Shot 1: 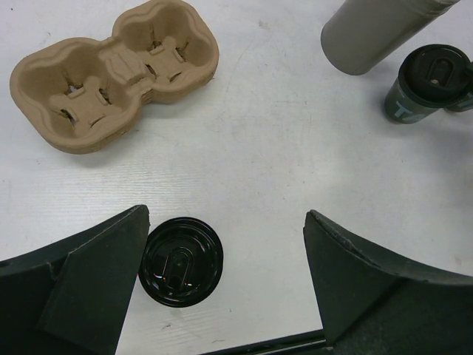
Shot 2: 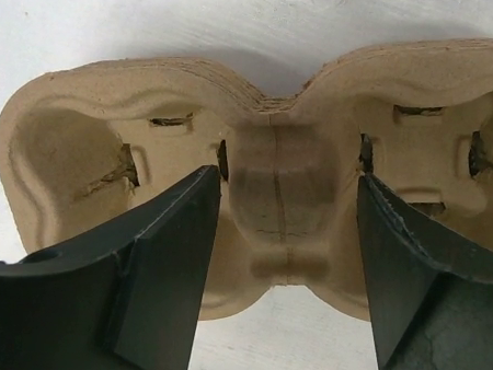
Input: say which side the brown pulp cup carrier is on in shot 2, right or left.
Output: right
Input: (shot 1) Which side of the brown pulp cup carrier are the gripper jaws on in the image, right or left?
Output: right
